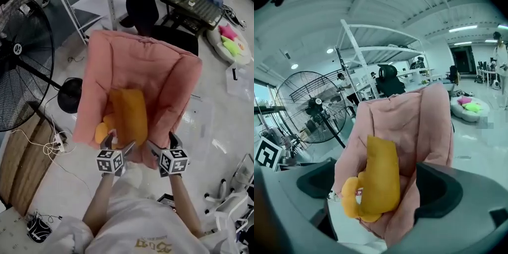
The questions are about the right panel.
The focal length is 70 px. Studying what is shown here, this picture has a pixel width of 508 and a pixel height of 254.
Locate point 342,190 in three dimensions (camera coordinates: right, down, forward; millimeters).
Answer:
(-234, 402, 349)

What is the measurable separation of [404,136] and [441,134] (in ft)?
0.758

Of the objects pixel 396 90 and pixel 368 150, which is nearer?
pixel 368 150

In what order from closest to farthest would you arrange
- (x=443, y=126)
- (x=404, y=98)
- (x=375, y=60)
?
(x=443, y=126) < (x=404, y=98) < (x=375, y=60)

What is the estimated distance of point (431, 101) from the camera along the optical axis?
0.997 feet

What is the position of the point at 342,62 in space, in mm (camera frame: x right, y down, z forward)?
(-631, -1106, 941)

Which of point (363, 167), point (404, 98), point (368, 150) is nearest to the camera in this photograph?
point (368, 150)

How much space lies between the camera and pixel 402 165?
43.9 cm

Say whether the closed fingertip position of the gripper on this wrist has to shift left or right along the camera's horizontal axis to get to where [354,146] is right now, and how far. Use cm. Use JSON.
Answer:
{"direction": "left", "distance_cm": 18.5}

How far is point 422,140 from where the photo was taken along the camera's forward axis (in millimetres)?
335

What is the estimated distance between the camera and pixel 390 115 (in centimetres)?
47.7

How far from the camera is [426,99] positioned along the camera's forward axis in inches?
13.01

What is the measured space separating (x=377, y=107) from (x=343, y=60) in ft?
3.931

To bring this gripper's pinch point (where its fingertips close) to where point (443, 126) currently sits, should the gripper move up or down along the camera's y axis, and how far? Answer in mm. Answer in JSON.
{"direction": "up", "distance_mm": 52}

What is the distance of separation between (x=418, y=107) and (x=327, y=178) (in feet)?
1.461

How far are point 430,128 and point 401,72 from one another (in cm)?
112.1

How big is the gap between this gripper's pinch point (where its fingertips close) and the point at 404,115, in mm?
372

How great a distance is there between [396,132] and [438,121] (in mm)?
281

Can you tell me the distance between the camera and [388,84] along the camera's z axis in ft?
2.208

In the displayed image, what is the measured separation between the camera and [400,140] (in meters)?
0.479

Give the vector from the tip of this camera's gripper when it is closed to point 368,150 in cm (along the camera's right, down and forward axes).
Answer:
(-4.3, 6.8, 24.7)

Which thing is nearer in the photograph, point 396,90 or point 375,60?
point 396,90

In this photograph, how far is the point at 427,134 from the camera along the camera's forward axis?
1.012 feet

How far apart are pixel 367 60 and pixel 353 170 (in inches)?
62.99

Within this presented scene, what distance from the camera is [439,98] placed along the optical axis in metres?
0.269

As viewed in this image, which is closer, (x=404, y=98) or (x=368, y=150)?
(x=368, y=150)

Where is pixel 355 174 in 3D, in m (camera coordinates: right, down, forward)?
(-0.175, 0.341, 0.461)
